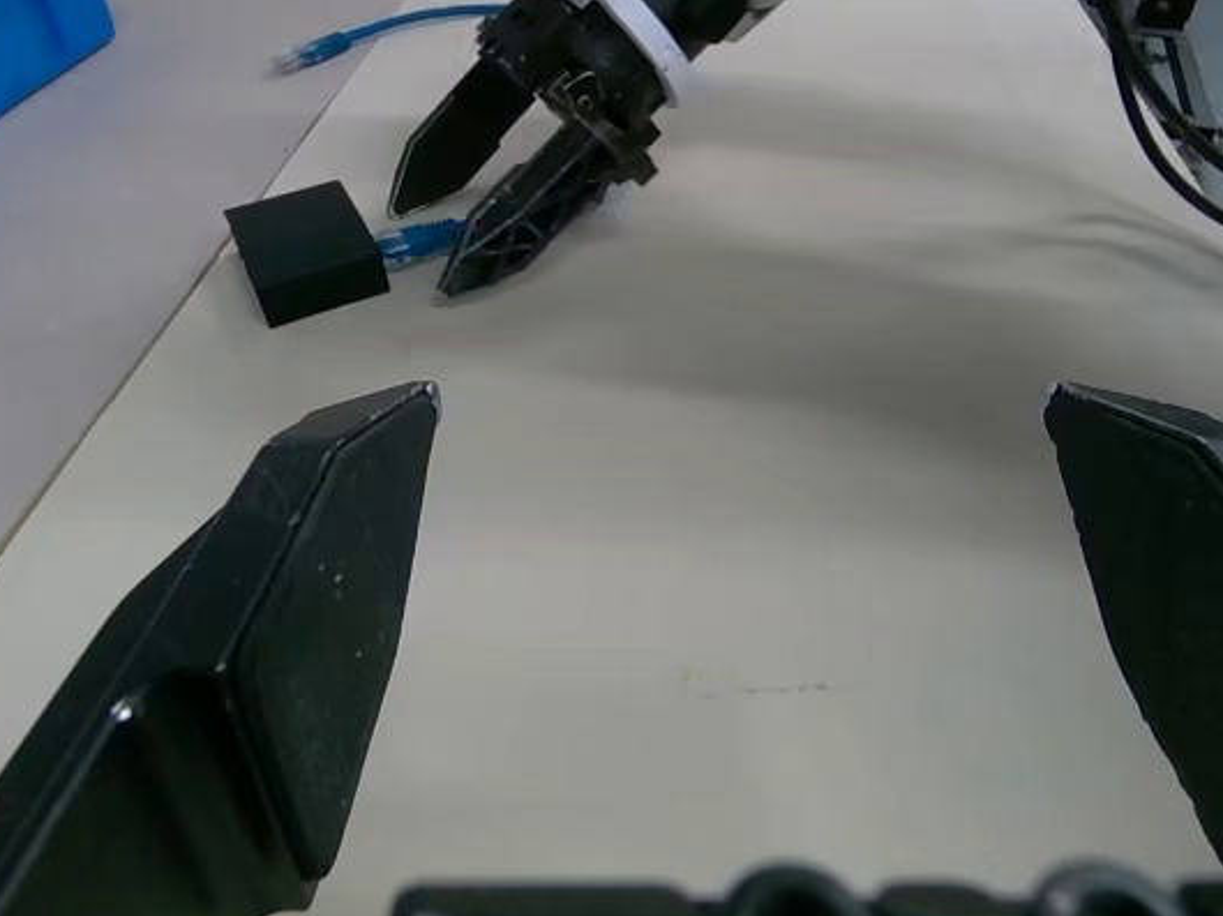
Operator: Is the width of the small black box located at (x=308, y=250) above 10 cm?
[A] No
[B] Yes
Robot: [A] No
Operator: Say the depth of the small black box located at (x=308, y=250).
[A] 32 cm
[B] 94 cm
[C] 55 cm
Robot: [A] 32 cm
